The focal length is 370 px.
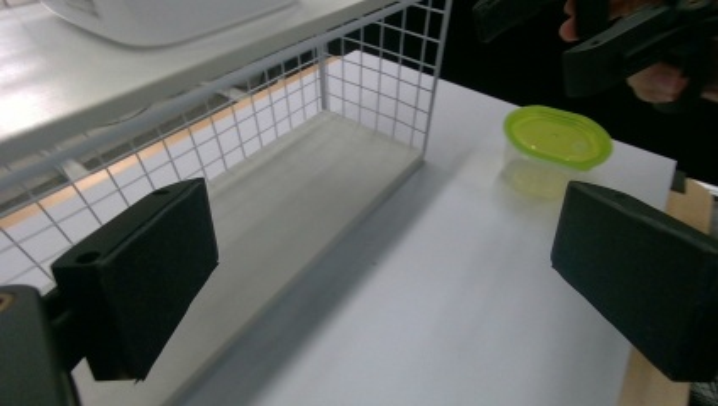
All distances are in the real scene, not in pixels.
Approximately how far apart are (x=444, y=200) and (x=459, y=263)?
8.2 cm

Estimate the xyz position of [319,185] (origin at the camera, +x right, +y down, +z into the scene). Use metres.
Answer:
(-0.041, -0.019, 0.382)

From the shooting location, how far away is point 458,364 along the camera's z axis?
26.9 centimetres

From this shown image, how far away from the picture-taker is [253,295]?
0.949 ft

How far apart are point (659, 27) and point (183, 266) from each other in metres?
0.21

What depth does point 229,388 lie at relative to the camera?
10.00 inches

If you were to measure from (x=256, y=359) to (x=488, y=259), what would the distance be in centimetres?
21.6

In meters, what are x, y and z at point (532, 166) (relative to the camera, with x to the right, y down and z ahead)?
(0.194, -0.041, 0.410)

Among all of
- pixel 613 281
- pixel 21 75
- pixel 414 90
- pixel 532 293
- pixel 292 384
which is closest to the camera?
pixel 613 281

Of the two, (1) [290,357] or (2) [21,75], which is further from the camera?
(1) [290,357]

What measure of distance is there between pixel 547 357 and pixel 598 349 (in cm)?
4.2

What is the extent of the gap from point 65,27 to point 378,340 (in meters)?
0.27

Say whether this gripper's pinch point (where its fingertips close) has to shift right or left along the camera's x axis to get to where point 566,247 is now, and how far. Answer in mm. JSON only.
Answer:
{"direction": "right", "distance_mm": 41}

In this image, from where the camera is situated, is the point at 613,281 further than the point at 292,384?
No

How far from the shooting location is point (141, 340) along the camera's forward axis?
6.7 centimetres

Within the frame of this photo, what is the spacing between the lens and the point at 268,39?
7.19 inches

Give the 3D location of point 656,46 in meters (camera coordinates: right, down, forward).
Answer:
(0.135, -0.071, 0.166)

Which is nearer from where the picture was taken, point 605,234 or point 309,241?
point 605,234

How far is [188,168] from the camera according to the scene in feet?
1.39

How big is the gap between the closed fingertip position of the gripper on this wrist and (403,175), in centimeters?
29.9

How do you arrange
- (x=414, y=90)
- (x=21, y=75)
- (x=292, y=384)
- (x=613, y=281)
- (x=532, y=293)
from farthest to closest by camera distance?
(x=414, y=90) → (x=532, y=293) → (x=292, y=384) → (x=21, y=75) → (x=613, y=281)

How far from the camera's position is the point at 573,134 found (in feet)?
1.25

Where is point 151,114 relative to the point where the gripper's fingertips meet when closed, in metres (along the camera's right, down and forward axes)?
(-0.096, -0.039, 0.041)

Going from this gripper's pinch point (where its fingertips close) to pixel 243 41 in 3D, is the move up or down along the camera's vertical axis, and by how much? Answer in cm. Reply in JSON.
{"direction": "up", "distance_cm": 8.0}

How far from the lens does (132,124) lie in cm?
14.8

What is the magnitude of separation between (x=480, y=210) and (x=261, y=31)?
281 mm

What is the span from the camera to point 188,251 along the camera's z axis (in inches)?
3.21
